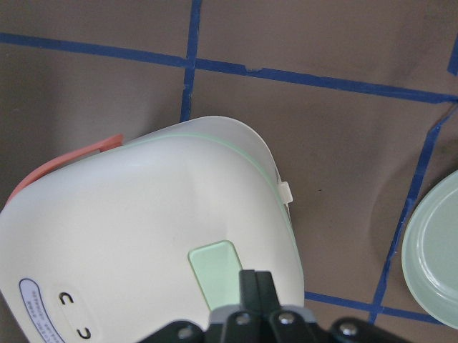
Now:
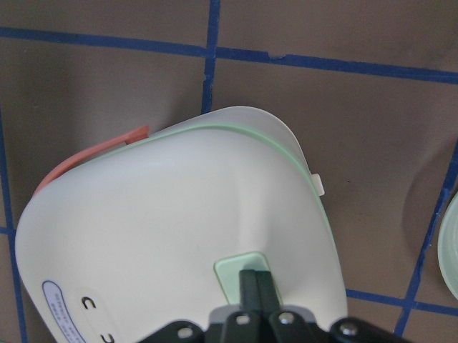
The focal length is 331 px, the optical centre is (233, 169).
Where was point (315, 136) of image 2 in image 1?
[289, 146]
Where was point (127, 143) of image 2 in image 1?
[101, 150]
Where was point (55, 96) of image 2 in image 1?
[36, 100]
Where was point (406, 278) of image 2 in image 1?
[374, 283]
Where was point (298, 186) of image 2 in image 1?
[262, 195]
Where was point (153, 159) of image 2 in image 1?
[126, 167]
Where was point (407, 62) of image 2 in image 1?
[375, 79]
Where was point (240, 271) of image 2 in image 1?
moved
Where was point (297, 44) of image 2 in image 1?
[272, 59]
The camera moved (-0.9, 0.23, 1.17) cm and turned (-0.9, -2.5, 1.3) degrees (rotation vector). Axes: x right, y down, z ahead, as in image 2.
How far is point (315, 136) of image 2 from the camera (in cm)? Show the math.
In image 1: (289, 146)
Lens distortion: small
Corrected for the turn = (289, 146) rotated by (0.9, 2.5, -1.3) degrees = (303, 139)
Shift in x = 303 - 315 = -12 px
Pixels from centre = 303 - 233 = 70 px
Depth = (focal length × move right - pixels from centre × move ahead) / shift = (331 × (-0.9) - 70 × 1.17) / (-12) = (-297.9 - 81.9) / (-12) = -379.8 / (-12) = 31.7 cm
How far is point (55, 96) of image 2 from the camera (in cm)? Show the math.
In image 1: (36, 100)
Lens distortion: small
Corrected for the turn = (36, 100) rotated by (0.9, 2.5, -1.3) degrees = (53, 101)
Shift in y = 101 - 96 = 5 px, too small to triangulate
Estimated depth ≈ 35.6 cm
